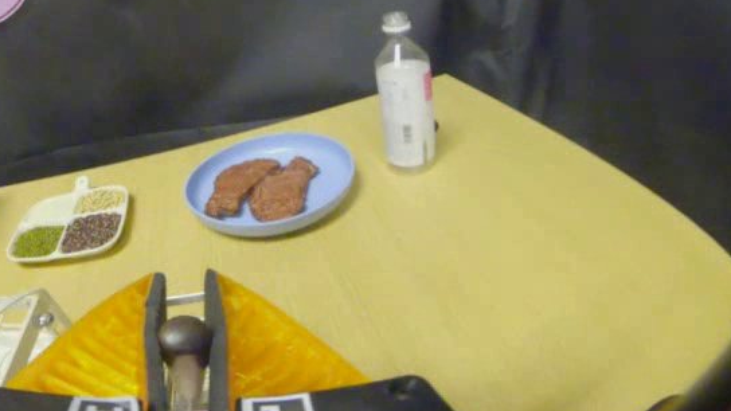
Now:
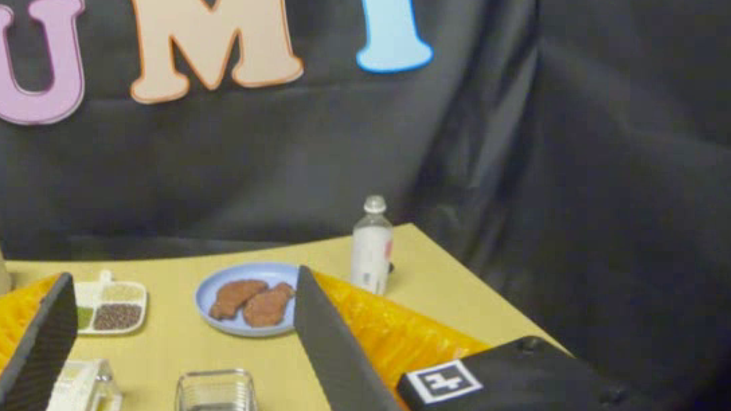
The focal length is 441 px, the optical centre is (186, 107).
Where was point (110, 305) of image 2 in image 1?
[84, 218]
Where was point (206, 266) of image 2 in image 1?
[202, 152]
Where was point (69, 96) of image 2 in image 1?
out of view
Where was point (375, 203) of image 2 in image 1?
[396, 21]
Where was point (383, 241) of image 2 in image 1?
[419, 76]
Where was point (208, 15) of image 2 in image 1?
out of view
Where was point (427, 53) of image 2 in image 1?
out of view
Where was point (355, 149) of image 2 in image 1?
out of view
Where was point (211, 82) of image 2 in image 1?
out of view
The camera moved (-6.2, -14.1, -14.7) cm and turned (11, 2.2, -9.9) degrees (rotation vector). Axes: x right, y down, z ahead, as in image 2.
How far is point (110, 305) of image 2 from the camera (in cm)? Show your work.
Match in image 1: (84, 218)
Lens distortion: too large to triangulate
Depth by eye ≈ 65.1 cm
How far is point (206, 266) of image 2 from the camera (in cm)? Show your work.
Match in image 1: (202, 152)
Lens distortion: too large to triangulate
Depth by eye ≈ 76.9 cm
